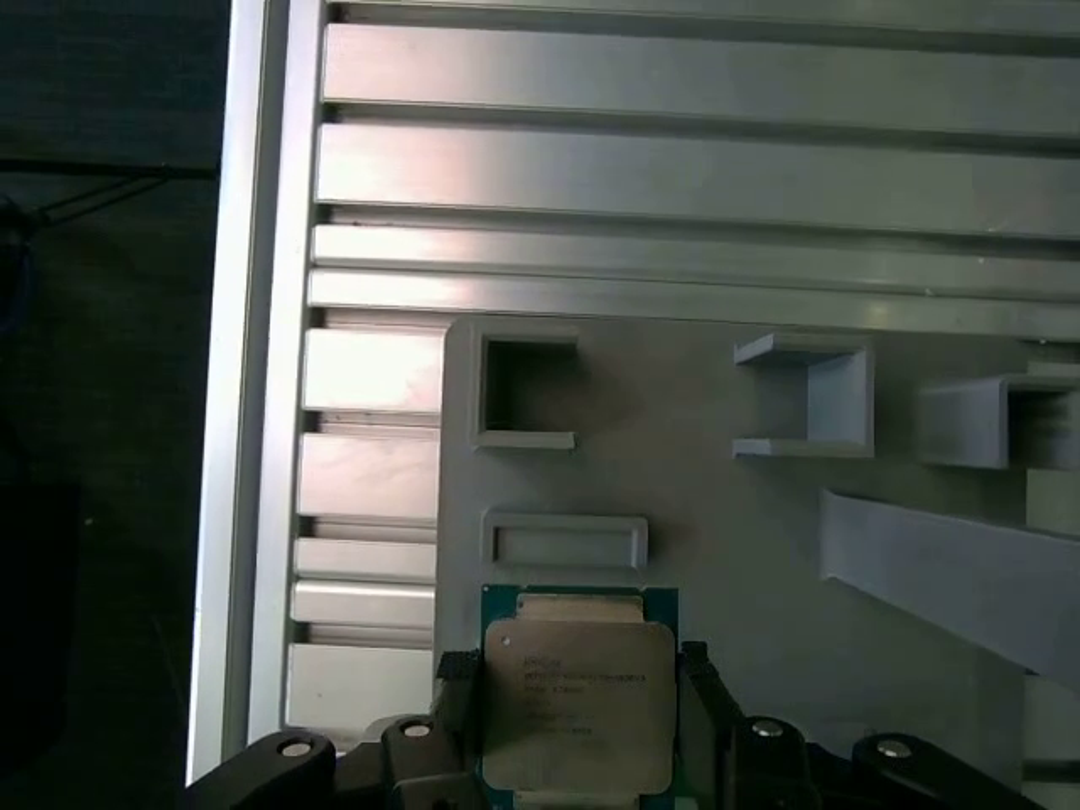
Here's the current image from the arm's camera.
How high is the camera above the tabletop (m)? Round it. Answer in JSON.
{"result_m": 0.25}

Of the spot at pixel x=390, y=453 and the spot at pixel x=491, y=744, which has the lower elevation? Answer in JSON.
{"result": "spot at pixel x=390, y=453"}

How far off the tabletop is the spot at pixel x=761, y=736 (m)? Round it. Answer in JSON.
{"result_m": 0.14}

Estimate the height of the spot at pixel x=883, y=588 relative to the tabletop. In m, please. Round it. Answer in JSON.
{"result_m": 0.05}

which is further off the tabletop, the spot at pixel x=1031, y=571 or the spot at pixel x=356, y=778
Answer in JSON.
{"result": "spot at pixel x=356, y=778"}

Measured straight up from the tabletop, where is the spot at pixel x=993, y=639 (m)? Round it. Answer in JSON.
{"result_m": 0.10}

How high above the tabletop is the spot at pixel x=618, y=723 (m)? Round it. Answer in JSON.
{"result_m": 0.11}

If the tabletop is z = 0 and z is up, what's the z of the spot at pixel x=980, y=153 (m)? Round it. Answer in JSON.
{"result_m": 0.00}

